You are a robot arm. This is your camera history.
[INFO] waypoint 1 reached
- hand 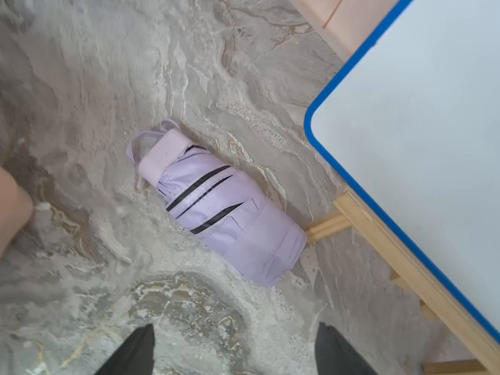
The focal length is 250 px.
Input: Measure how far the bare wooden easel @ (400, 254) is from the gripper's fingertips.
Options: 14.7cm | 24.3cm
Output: 14.7cm
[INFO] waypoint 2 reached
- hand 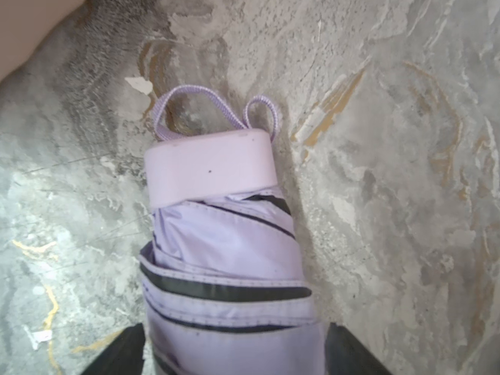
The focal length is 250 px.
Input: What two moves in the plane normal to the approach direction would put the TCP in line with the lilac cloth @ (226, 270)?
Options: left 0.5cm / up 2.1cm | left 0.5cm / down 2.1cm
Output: left 0.5cm / up 2.1cm
